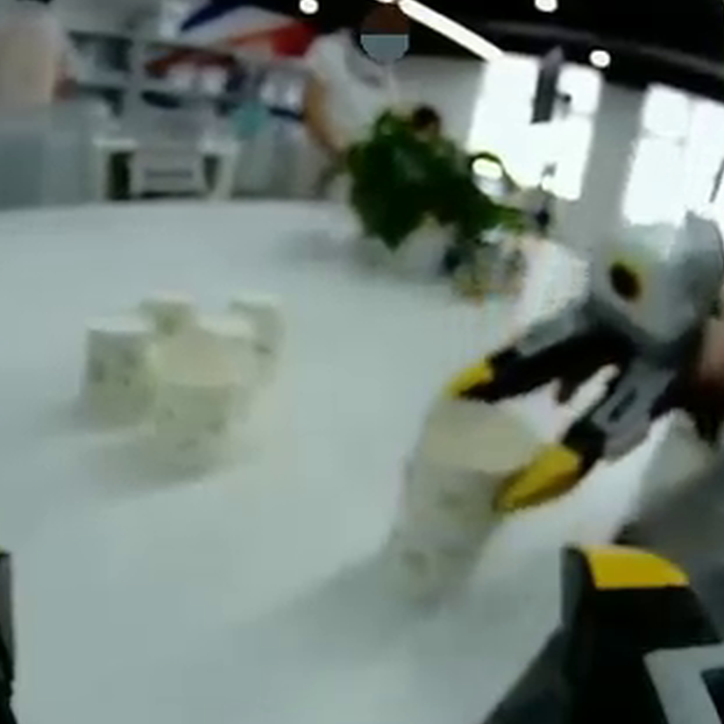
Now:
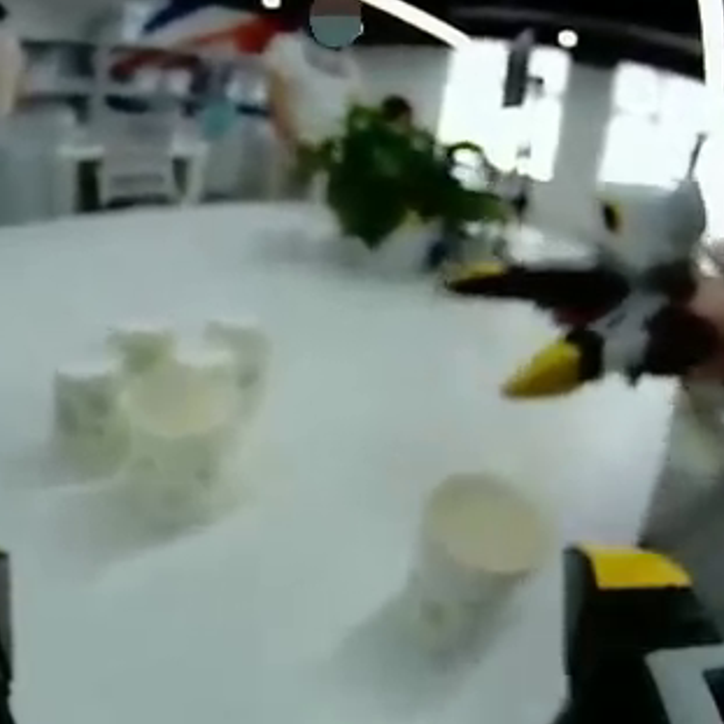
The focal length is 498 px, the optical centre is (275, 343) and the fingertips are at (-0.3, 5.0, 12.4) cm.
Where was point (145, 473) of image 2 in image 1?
[165, 423]
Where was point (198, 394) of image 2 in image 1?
[218, 354]
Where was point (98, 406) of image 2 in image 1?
[128, 359]
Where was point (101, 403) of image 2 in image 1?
[130, 357]
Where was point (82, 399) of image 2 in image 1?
[113, 352]
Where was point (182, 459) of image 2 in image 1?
[200, 411]
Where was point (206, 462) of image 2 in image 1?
[222, 415]
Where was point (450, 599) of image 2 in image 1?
[429, 548]
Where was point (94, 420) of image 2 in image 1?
[123, 370]
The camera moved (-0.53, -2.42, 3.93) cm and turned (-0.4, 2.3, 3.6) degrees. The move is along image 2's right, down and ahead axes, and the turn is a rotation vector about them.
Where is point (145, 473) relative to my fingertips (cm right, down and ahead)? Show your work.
Match in image 1: (165, 423)
Lens distortion: too large to triangulate
Depth by eye ≈ 30.0 cm
Right of the camera ≈ -8.2 cm
Down from the camera ≈ 8.2 cm
Offset = (right, down, depth) − fingertips = (-8.2, 8.2, 30.0) − (-0.3, 5.0, 12.4) = (-7.9, 3.2, 17.6) cm
Between the fingers? no
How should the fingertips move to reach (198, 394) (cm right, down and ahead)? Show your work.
Match in image 1: (218, 354)
Lens distortion: small
With the camera's turn undone = (218, 354) rotated by (0.4, -2.3, -3.6) degrees = (198, 355)
Disparity in y = 355 − 394 = -39 px
Pixels from centre = 355 − 343 = 12 px
Depth = (focal length × move down − pixels from centre × move ahead) ÷ disparity = (498 × (-2.42) − 12 × 3.93) ÷ (-39) = (-1205.16 − 47.16) ÷ (-39) = -1252.32 ÷ (-39) = 32.1 cm
Right of the camera = (x − centre x) × depth ÷ focal length = (198 − 275) × 32.1 ÷ 498 = -5.0 cm
Down from the camera = (y − centre y) × depth ÷ focal length = (394 − 343) × 32.1 ÷ 498 = 3.3 cm
Offset = (right, down, depth) − fingertips = (-5.0, 3.3, 32.1) − (-0.3, 5.0, 12.4) = (-4.7, -1.7, 19.7) cm
Between the fingers? no
